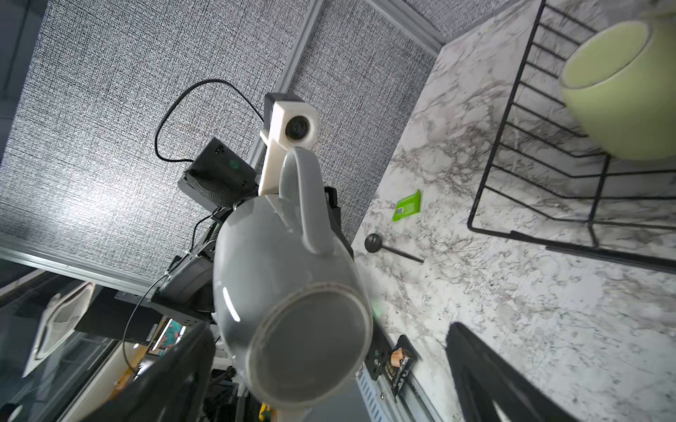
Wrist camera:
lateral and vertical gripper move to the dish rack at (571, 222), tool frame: right: 11.5 inches, down: 2.3 inches
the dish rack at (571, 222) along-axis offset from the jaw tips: 6.9 inches
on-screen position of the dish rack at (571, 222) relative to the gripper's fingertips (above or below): above
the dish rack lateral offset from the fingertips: right: 11.5 inches
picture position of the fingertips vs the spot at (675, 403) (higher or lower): higher
